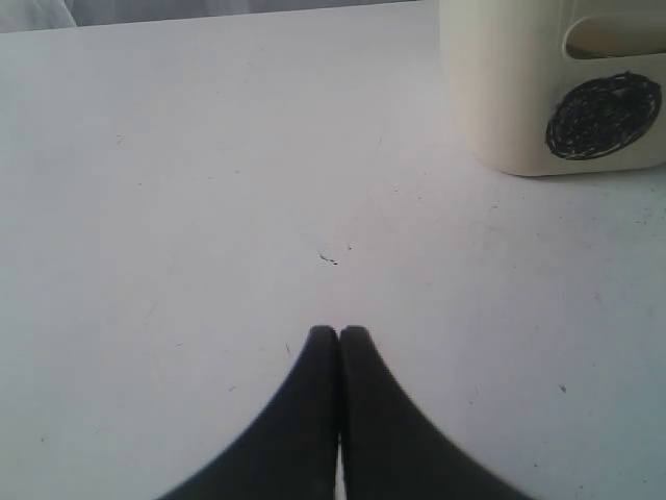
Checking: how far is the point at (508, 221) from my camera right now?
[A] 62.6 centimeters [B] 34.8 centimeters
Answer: [B]
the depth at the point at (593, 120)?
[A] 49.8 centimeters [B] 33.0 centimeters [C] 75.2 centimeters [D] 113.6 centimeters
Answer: [B]
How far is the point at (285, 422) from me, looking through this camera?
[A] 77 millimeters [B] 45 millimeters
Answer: [A]
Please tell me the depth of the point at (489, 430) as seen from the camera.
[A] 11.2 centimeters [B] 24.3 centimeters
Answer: [B]
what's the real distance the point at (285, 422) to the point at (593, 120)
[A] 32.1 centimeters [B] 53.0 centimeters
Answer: [A]
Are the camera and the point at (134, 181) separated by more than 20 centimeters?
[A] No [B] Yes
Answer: [B]
